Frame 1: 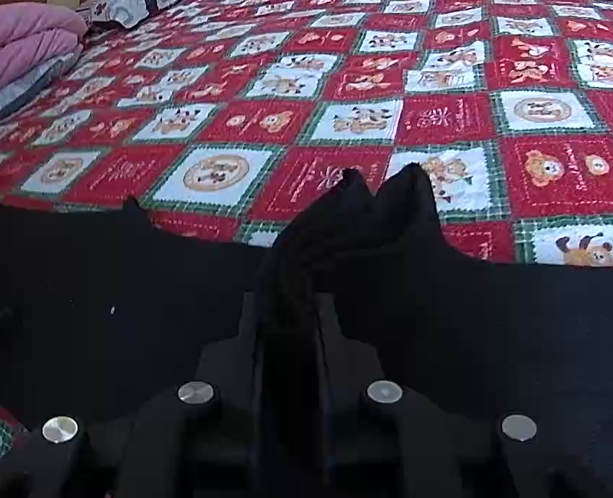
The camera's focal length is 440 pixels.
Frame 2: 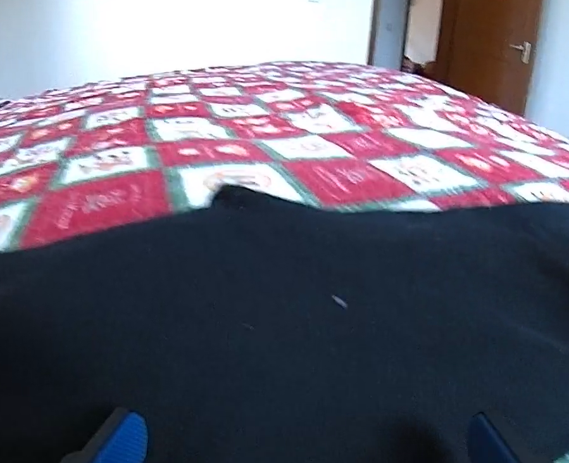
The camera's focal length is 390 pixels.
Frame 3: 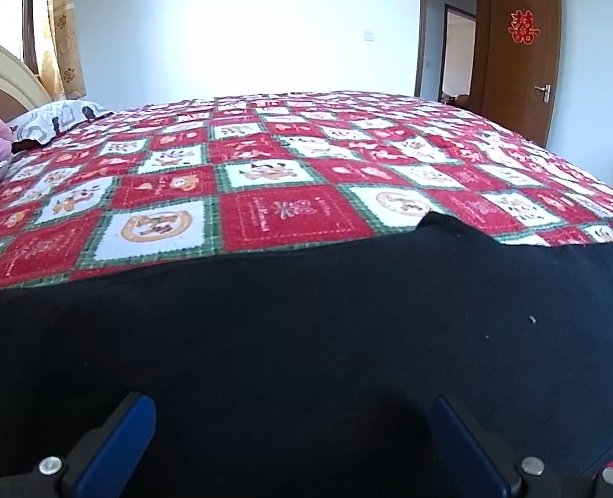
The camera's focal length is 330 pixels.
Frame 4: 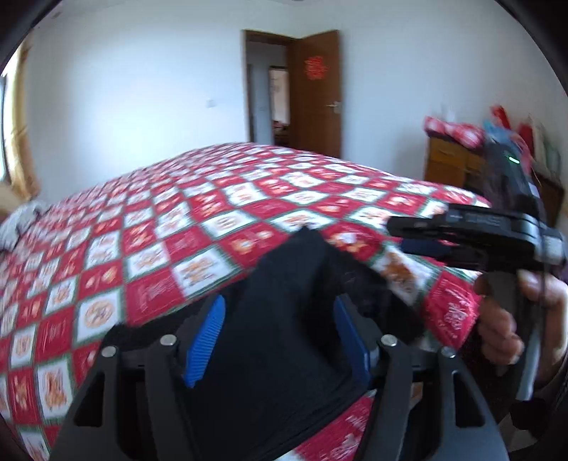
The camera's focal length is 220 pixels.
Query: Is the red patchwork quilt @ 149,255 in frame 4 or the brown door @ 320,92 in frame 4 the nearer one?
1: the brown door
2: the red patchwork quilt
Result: 2
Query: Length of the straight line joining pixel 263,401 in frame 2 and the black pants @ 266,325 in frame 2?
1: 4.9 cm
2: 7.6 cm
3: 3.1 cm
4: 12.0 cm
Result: 3
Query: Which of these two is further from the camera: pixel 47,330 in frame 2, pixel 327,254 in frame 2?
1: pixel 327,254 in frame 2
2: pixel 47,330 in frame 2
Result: 1
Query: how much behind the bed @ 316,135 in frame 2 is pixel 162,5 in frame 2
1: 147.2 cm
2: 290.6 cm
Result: 1
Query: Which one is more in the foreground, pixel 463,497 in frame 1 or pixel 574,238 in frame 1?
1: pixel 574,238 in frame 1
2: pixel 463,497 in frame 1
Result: 2
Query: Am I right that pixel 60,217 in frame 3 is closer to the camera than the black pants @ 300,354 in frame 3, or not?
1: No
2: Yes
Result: 1
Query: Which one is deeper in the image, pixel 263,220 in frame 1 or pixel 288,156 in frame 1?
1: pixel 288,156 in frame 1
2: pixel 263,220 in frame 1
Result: 1
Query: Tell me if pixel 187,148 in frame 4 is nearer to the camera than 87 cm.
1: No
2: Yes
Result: 1
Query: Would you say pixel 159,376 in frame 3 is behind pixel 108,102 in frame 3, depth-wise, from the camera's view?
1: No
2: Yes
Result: 1
